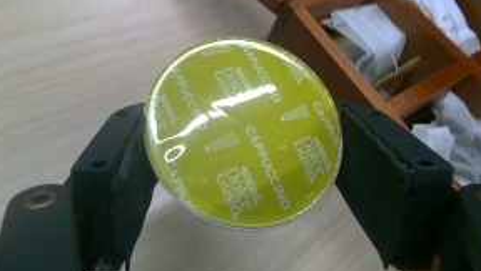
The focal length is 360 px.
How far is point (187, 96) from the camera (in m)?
0.09
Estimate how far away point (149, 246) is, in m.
0.15
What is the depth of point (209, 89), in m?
0.09
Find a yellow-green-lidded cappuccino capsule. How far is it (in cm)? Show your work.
Position in the image: (243, 138)
Edges: (146, 133), (341, 133)
Apparent size = 341 - 146 = 195 px
Real size ≈ 4.9 cm
Distance = focal length × real size / apparent size = 360 × 4.9 / 195 = 9.0 cm
